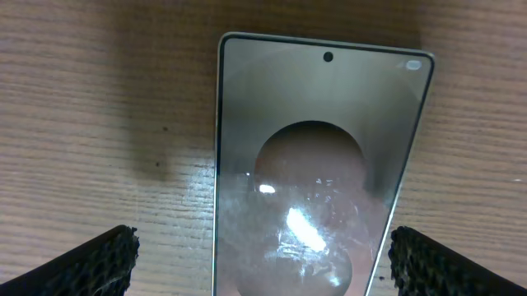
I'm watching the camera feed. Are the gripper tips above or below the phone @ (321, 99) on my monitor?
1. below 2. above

1

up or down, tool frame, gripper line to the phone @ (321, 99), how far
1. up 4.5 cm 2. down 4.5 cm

1

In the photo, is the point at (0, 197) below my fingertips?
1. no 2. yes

1

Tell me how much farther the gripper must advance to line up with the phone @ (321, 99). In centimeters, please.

2.7 cm

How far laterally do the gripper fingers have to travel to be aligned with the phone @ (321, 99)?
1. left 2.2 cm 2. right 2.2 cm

2

